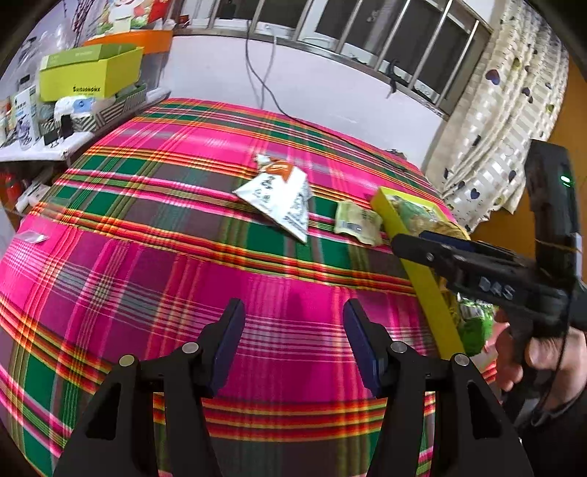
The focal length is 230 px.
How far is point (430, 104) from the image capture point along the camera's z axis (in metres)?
0.59

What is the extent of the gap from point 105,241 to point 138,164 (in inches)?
5.31

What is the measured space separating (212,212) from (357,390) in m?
0.21

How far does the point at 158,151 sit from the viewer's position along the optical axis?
0.868 ft

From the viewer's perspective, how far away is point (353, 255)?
9.56 inches

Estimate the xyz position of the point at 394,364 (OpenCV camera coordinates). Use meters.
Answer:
(0.038, 0.043, 0.069)

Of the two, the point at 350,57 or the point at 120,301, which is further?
the point at 350,57

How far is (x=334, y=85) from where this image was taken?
584 mm

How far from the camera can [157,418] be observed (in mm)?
93

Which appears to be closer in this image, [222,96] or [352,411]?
[352,411]

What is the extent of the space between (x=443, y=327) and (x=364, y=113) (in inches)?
28.16

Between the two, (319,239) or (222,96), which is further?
(222,96)

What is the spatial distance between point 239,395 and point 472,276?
0.531 ft

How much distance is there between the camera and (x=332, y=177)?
0.35m

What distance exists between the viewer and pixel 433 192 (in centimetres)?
51.3

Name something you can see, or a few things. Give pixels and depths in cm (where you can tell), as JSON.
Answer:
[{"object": "packet", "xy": [356, 222], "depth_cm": 25.3}, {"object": "pink plaid cloth", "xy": [183, 279], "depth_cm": 16.5}, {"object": "lime green box", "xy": [88, 73]}, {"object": "curtain", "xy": [499, 121]}]

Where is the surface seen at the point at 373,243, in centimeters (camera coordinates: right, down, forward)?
(9.4, -0.3, 24.8)

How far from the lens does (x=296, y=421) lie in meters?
0.12
